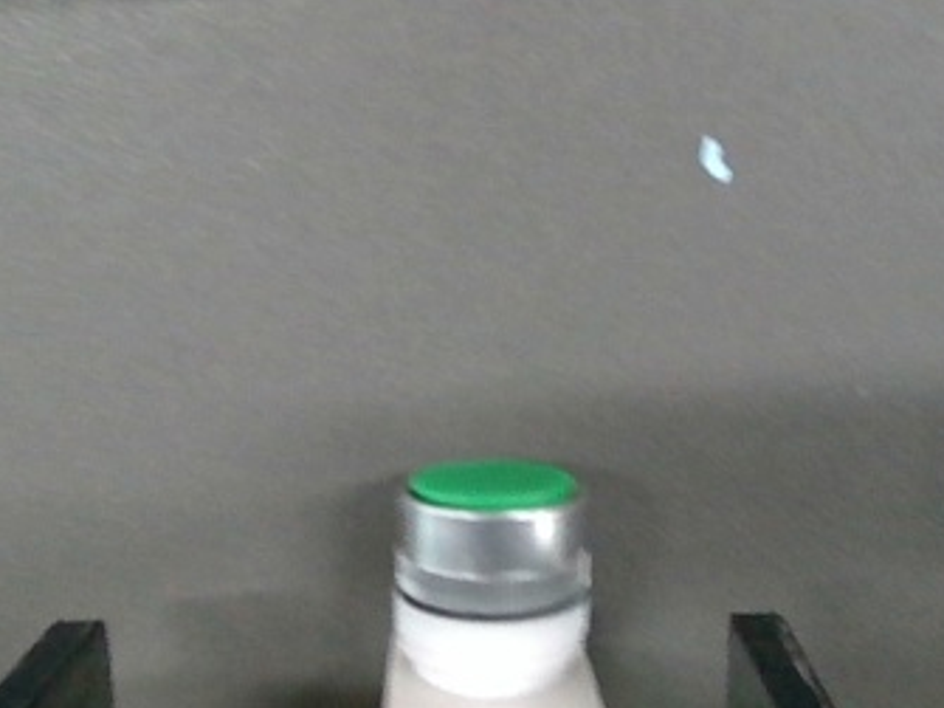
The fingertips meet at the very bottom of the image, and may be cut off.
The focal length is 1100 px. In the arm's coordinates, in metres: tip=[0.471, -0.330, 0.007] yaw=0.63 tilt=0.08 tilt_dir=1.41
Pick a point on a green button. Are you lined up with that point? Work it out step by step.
Green button: pixel (488, 706)
Spot straight below the gripper: (424, 693)
Offset right in the image ≈ 0.009 m
Offset up in the image ≈ 0.004 m
Image right, in the arm's axes = (cos(yaw), sin(yaw)) = (cos(0.63), sin(0.63)) = (0.808, 0.589)
Image up, in the arm's axes = (-sin(yaw), cos(yaw)) = (-0.589, 0.808)
Move = offset right × image right + offset up × image up = 0.009 × (0.808, 0.589) + 0.004 × (-0.589, 0.808) = (0.005, 0.009) m
Target = tip + move = (0.471, -0.330) + (0.005, 0.009) = (0.476, -0.321) m
Distance to move = √(0.005² + 0.009²) = 0.010 m
Lined up (within 0.02 m)? 0.010 < 0.02, so yes
